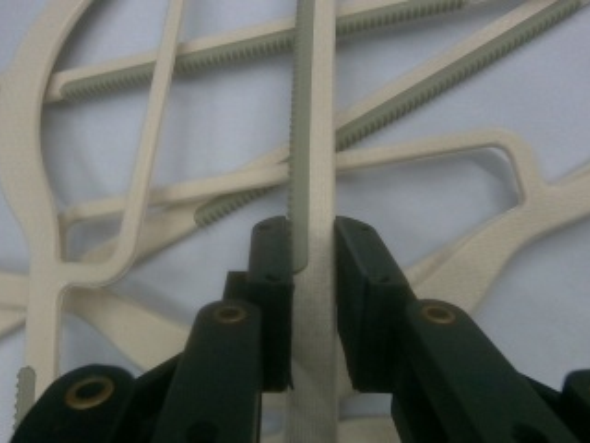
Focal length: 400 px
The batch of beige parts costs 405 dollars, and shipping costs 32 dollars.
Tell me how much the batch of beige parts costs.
The batch of beige parts costs 405 dollars.
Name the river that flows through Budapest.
The Danube
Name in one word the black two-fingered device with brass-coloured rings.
Gripper
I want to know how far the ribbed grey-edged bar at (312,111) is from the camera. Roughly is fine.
11 centimetres
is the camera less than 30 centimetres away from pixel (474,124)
Yes
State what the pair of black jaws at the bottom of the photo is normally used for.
They are used for picking up and holding objects.
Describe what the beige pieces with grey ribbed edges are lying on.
Most of the beige pieces are lying on a white surface.
